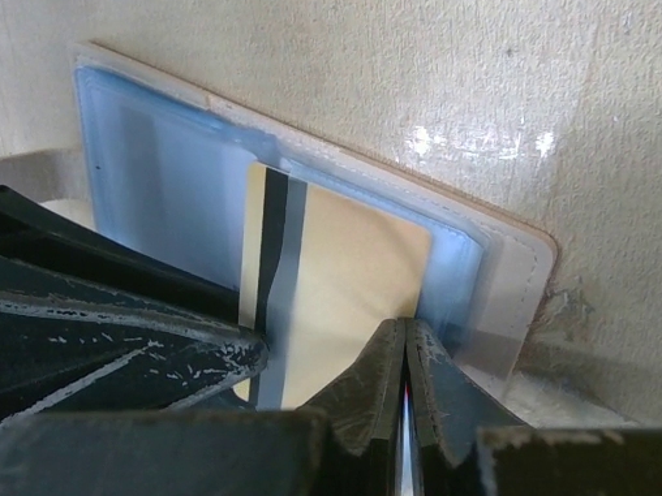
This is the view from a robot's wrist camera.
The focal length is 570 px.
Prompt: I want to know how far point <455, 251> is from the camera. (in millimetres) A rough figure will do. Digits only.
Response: 132

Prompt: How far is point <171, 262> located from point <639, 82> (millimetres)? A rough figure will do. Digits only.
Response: 155

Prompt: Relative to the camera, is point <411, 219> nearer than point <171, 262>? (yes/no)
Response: Yes.

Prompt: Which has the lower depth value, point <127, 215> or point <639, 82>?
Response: point <639, 82>

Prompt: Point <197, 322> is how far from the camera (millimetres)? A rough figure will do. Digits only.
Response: 155

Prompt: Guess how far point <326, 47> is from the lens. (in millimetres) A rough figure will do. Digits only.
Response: 132

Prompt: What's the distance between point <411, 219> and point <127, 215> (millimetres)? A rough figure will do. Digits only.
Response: 111

